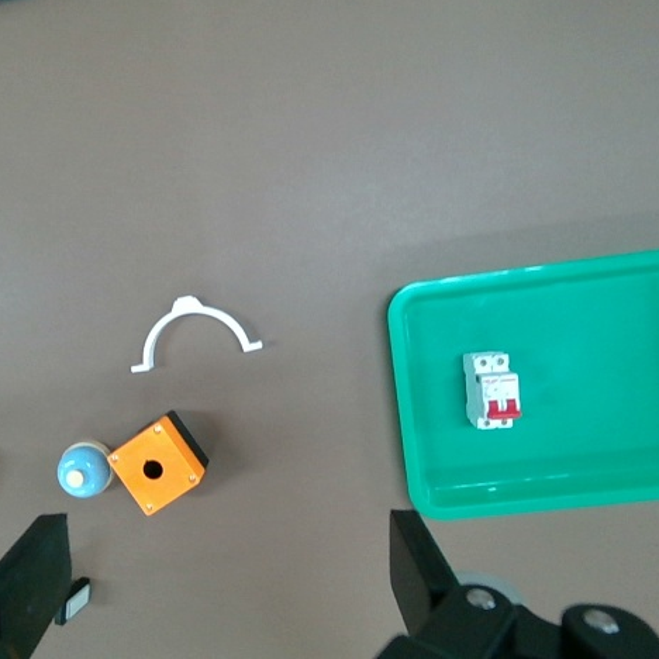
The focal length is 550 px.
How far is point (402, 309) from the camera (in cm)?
57.7
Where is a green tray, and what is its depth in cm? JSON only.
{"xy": [604, 338], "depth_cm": 58.8}
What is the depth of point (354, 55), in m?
0.584
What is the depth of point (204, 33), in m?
0.595
